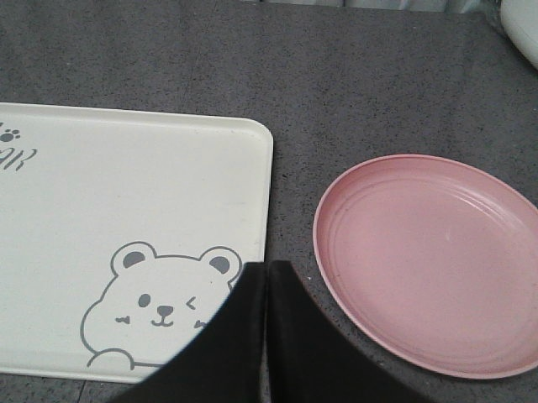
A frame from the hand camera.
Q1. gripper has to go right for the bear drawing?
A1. no

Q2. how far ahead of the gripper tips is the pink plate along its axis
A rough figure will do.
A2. Projected onto the approach axis, the distance from the fingertips to the pink plate comes to 21 centimeters.

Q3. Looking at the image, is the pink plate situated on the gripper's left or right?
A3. Relative to my fingers, the pink plate is on my right.

